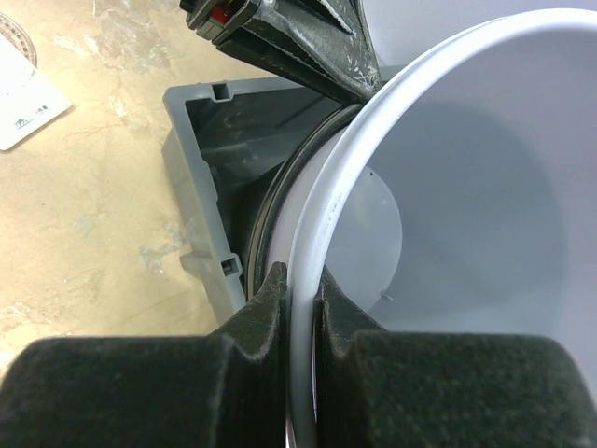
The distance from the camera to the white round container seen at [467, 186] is eight inches.
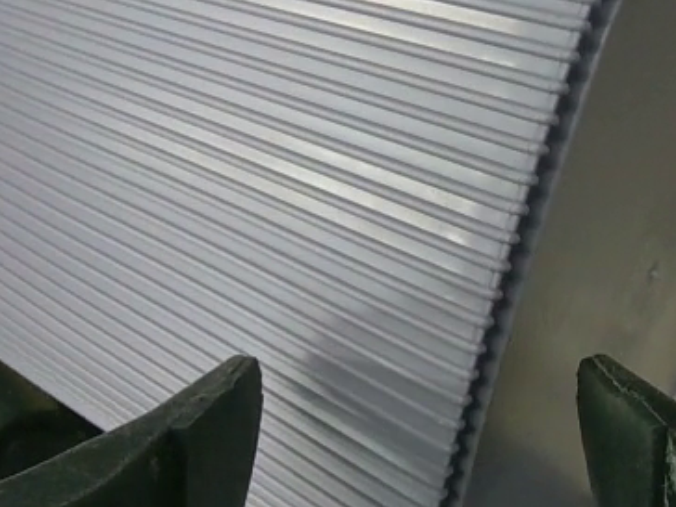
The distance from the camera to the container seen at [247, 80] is seven inches.
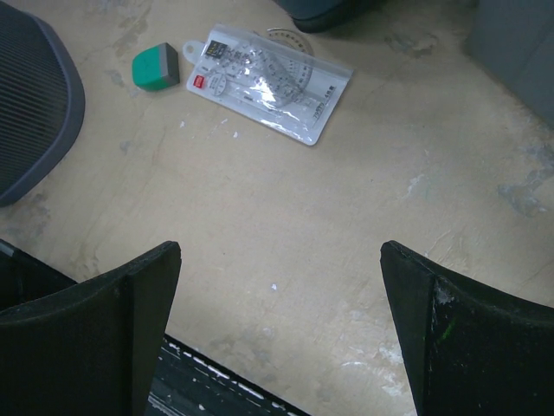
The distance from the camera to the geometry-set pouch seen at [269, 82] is fourteen inches.
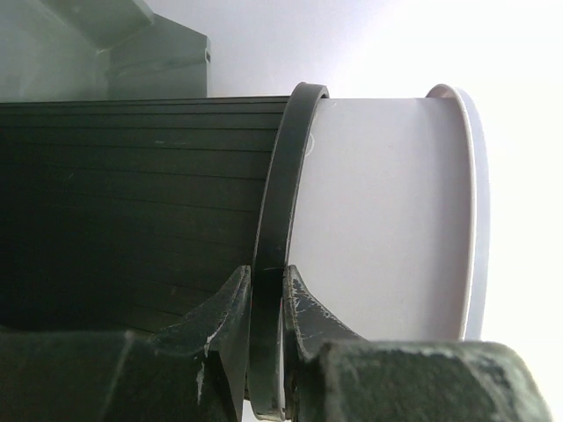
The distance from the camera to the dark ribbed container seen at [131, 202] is seven inches.
